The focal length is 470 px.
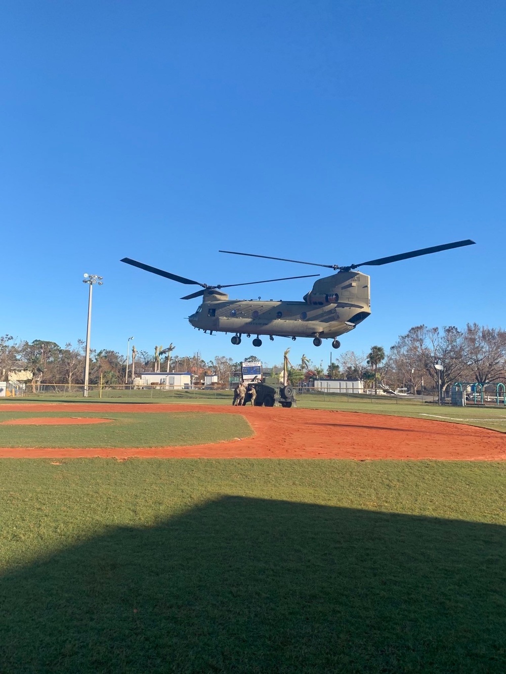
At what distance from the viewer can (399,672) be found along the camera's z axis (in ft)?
9.59

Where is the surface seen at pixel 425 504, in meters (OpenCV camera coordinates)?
(2.69, 2.62, 7.26)

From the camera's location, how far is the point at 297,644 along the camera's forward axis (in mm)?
3172

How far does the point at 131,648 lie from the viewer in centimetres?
311

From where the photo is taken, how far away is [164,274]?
22.7 meters

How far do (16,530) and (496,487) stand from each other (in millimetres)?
8132

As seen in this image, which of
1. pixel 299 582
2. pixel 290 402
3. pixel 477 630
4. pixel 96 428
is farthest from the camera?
pixel 290 402

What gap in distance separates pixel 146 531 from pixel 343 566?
238cm

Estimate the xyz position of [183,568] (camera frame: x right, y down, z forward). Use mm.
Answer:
(-667, 2233, 4496)

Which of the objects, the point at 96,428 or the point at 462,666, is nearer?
the point at 462,666

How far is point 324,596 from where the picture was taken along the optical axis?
154 inches

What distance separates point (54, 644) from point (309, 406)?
3657cm

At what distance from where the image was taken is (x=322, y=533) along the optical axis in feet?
18.6

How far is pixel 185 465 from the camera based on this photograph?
10117 mm

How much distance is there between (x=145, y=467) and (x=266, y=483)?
111 inches

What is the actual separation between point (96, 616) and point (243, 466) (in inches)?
271

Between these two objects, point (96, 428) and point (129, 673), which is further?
point (96, 428)

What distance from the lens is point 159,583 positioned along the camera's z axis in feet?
13.5

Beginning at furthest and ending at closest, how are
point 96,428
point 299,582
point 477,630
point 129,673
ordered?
point 96,428 → point 299,582 → point 477,630 → point 129,673

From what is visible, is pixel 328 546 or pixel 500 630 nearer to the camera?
pixel 500 630

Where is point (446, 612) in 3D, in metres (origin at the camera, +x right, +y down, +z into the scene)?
(1.54, 2.19, 3.70)

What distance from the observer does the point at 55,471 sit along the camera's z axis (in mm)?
9219

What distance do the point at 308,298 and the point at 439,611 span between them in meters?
20.0
